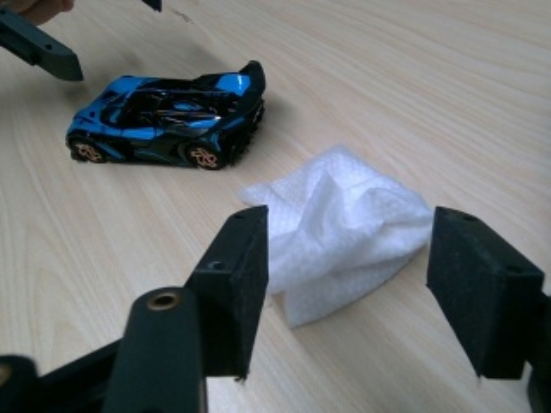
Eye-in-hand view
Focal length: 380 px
Query: What's the biggest dimension of the car at x=179, y=123?
A. 69 mm
B. 234 mm
C. 127 mm
Result: C
Query: Could you tell me how far apart the car at x=179, y=123 and the white tissue at x=350, y=222 really are?
A. 131 mm
B. 207 mm
Result: A
